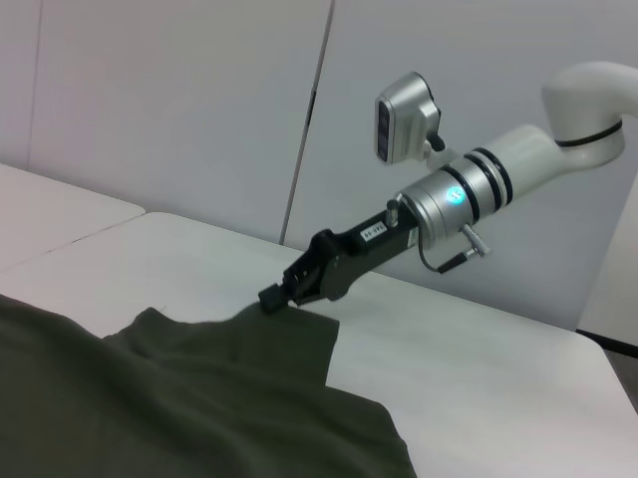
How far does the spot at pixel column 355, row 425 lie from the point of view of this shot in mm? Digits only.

432

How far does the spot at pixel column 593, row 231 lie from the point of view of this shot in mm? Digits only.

734

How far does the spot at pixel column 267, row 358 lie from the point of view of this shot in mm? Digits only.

508

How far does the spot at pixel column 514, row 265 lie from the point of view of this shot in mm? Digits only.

763

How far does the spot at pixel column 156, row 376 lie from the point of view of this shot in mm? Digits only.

428

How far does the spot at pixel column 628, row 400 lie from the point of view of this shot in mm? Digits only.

596

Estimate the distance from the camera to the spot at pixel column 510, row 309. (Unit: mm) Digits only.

775

